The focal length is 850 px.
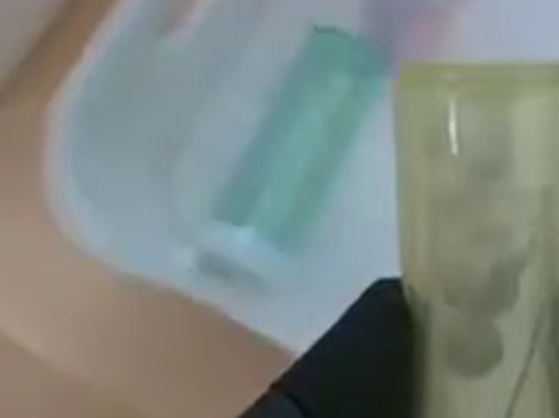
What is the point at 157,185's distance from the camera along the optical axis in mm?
220

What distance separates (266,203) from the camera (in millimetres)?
218

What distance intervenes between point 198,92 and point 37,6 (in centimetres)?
4.3

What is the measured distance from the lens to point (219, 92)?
0.225 metres

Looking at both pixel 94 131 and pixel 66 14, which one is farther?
pixel 66 14

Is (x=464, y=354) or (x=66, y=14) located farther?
(x=66, y=14)

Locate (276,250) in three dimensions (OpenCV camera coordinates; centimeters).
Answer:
(0.0, 1.0, 21.6)

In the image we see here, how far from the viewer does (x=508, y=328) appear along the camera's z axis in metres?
0.100

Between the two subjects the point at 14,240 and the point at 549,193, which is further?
the point at 14,240

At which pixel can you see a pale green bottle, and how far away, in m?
(490, 338), 0.100 m

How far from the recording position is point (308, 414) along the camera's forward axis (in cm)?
7.2

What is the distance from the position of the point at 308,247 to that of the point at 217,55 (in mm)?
56

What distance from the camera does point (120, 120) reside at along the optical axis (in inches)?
6.50

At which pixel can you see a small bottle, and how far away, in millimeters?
(292, 141), 220 millimeters

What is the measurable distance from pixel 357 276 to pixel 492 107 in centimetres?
12.3

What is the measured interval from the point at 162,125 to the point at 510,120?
0.439ft

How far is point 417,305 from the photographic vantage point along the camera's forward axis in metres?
0.103

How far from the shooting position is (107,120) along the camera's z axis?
158 millimetres

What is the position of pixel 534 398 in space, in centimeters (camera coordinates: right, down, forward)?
(3.1, 2.3, 10.0)
